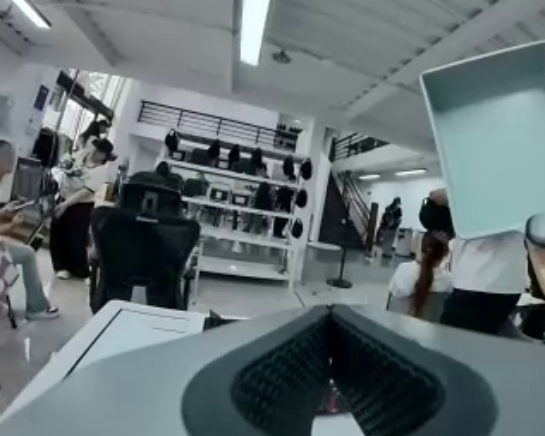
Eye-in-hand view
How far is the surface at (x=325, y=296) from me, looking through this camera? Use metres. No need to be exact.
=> It's about 3.56 m away.
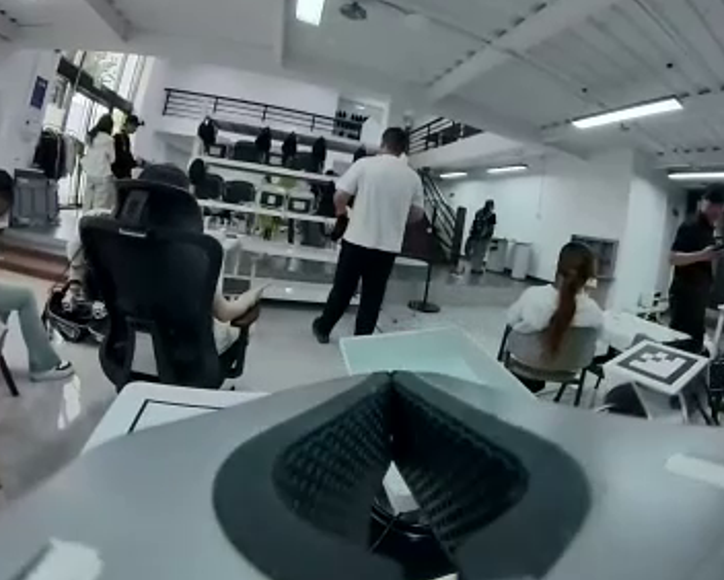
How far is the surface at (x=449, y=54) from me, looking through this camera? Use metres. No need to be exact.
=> It's about 2.49 m away.
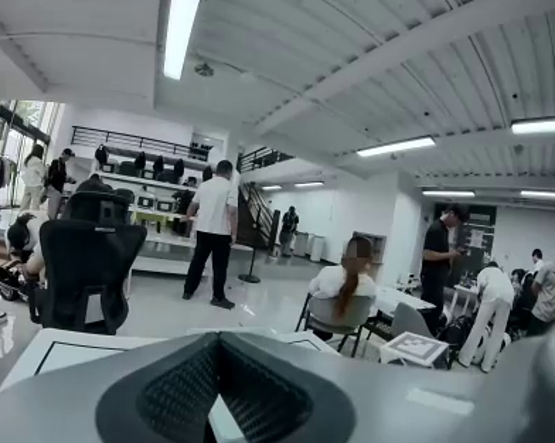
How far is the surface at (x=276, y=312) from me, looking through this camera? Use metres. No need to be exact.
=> It's about 2.78 m away.
